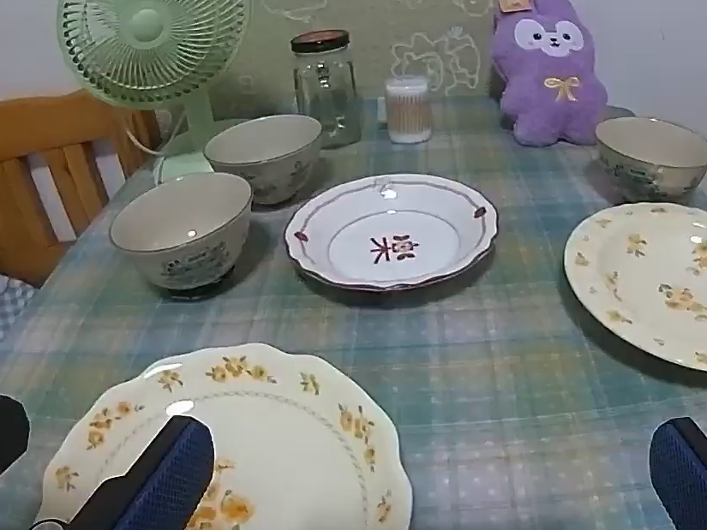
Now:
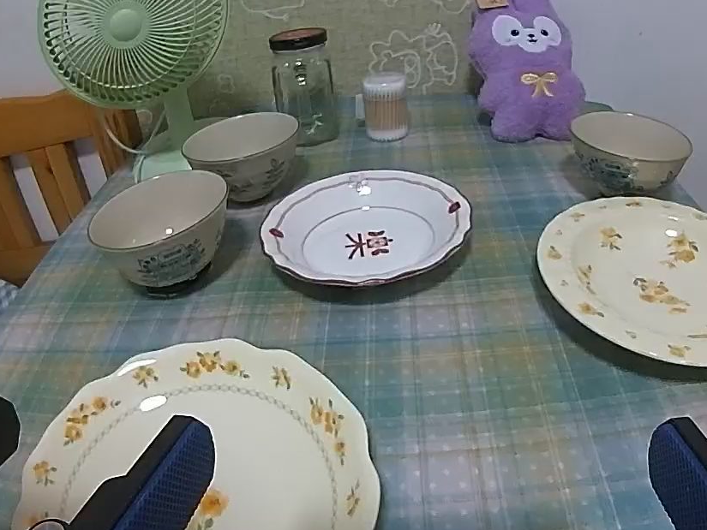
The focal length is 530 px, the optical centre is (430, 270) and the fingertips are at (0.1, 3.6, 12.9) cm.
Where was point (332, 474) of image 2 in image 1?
[362, 481]
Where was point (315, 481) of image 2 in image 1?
[345, 489]
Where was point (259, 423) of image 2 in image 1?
[287, 429]
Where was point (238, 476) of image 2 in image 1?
[264, 482]
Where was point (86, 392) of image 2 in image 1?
[109, 396]
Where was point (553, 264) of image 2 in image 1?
[580, 270]
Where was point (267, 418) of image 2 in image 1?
[296, 424]
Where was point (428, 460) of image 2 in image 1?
[458, 467]
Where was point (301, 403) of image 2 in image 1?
[330, 409]
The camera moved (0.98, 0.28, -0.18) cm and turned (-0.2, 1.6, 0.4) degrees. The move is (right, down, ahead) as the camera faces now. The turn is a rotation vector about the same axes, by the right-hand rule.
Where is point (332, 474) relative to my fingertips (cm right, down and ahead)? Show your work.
Match in image 1: (362, 481)
Lens distortion: too large to triangulate
Depth ≈ 25.9 cm
Right of the camera ≈ -5.1 cm
Down from the camera ≈ 10.6 cm
From the fingertips = (right, down, depth) - fingertips = (-5.1, 10.6, 25.9) - (0.1, 3.6, 12.9) = (-5.2, 7.0, 13.0) cm
Would closing now pinch that exact spot? no
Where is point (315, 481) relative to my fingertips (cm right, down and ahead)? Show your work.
Match in image 1: (345, 489)
Lens distortion: too large to triangulate
Depth ≈ 26.1 cm
Right of the camera ≈ -6.1 cm
Down from the camera ≈ 11.2 cm
From the fingertips = (right, down, depth) - fingertips = (-6.1, 11.2, 26.1) - (0.1, 3.6, 12.9) = (-6.2, 7.6, 13.2) cm
Would closing now pinch that exact spot? no
